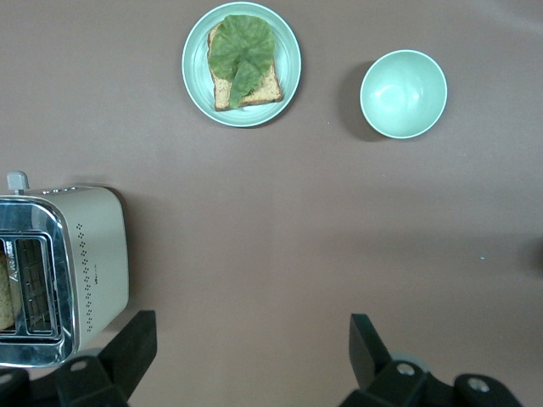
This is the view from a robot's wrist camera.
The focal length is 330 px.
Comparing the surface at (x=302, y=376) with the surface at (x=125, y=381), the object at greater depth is the surface at (x=302, y=376).
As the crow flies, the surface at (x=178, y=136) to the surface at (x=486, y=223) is 57.9cm.
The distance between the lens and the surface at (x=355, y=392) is 8.7cm.
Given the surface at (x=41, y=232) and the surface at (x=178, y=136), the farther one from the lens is the surface at (x=178, y=136).
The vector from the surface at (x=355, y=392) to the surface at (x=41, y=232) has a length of 48.9cm.
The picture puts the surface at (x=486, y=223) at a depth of 59.3cm.
